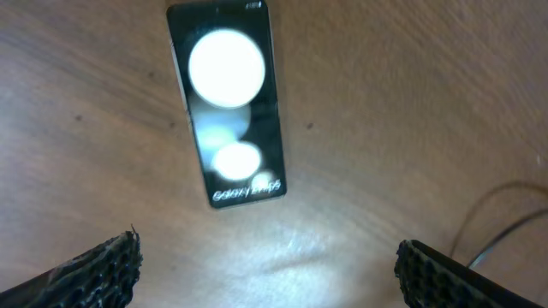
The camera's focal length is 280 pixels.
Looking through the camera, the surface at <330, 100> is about 24.0 cm away.
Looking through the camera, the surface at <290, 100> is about 23.4 cm away.
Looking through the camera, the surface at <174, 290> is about 27.8 cm away.
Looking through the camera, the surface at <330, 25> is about 21.9 cm away.
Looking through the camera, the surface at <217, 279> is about 28.3 cm away.
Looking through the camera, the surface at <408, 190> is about 29.0 cm away.
